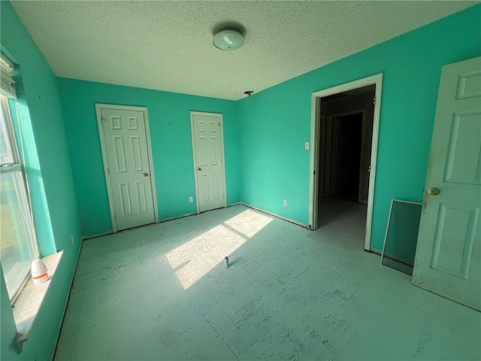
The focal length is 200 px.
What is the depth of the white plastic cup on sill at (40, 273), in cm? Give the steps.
Opposite edges: (36, 258), (42, 283)
Physical size ≈ 17.6 cm
Size in the image = √((42 - 36)² + (283 - 258)²) = 26 px
Depth = focal length × physical size / size in the image = 200 × 17.6 / 26 = 135.4 cm
